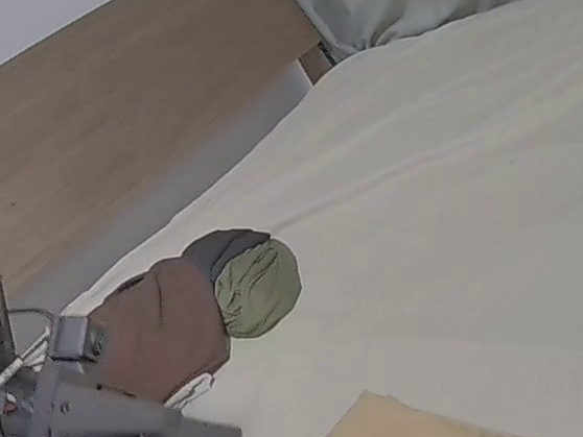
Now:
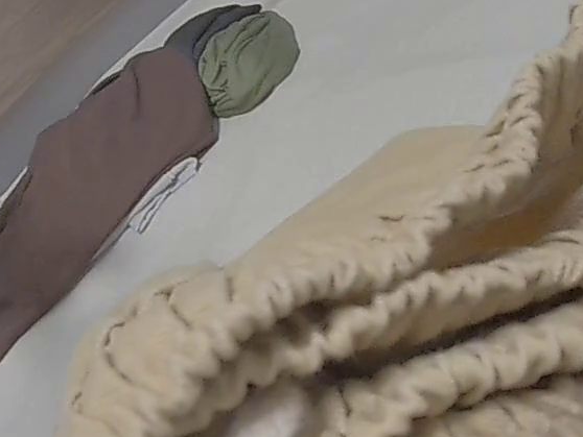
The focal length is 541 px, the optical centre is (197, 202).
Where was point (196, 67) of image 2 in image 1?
[213, 287]
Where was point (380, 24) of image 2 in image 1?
[369, 279]
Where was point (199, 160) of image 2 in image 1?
[213, 376]
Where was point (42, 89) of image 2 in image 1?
[61, 262]
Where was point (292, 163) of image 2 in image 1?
[292, 399]
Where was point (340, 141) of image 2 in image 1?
[331, 388]
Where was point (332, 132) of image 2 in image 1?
[325, 378]
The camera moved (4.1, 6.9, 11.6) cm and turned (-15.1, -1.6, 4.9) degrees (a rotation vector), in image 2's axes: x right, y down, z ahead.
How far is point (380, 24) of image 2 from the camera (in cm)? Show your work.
Match in image 1: (369, 279)
Lens distortion: too large to triangulate
Depth by eye ≈ 43.0 cm
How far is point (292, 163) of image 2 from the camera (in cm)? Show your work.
Match in image 1: (292, 399)
Lens distortion: too large to triangulate
Depth by eye ≈ 38.1 cm
